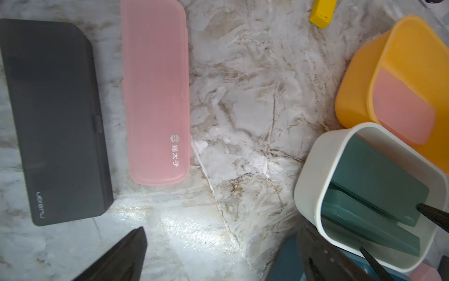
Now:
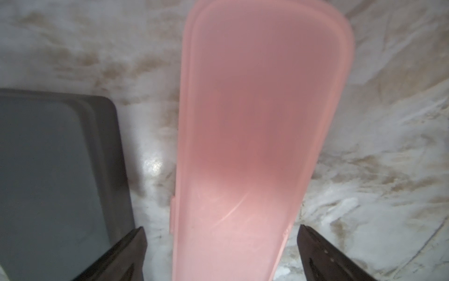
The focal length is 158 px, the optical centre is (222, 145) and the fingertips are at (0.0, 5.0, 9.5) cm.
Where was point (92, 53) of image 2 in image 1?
[80, 20]
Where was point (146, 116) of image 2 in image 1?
[107, 48]
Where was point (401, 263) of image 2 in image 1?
[269, 129]
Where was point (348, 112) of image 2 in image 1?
[201, 43]
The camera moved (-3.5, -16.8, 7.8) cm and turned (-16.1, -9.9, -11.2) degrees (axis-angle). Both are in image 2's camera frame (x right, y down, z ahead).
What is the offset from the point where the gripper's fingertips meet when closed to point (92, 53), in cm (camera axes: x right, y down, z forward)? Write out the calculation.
In image 1: (80, 20)
Lens distortion: small, but non-square pixels can throw off triangulation
Depth ≈ 7.8 cm
Right of the camera ≈ -6.4 cm
Down from the camera ≈ -4.3 cm
Offset = (right, down, depth) − fingertips = (-6.4, -4.3, 7.8) − (0.0, 5.0, 9.5) = (-6.4, -9.3, -1.7) cm
Is that point where the fingertips would close? no
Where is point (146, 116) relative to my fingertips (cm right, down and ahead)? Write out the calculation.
In image 1: (107, 48)
Lens distortion: small
Without the rotation = (107, 48) rotated by (16.1, 9.9, 11.2) degrees = (148, -35)
Parallax in y = -35 − 116 = -151 px
Pixels from centre = -35 − 145 = -180 px
Depth = (focal length × move down − pixels from centre × move ahead) / parallax = (158 × (-16.8) − (-180) × 7.8) / (-151) = (-2654.4 − (-1404)) / (-151) = -1250.4 / (-151) = 8.3 cm
Right of the camera = (x − centre x) × depth / focal length = (146 − 222) × 8.3 / 158 = -4.0 cm
Down from the camera = (y − centre y) × depth / focal length = (116 − 145) × 8.3 / 158 = -1.5 cm
Offset = (right, down, depth) − fingertips = (-4.0, -1.5, 8.3) − (0.0, 5.0, 9.5) = (-4.0, -6.5, -1.2) cm
Is that point where the fingertips would close? no
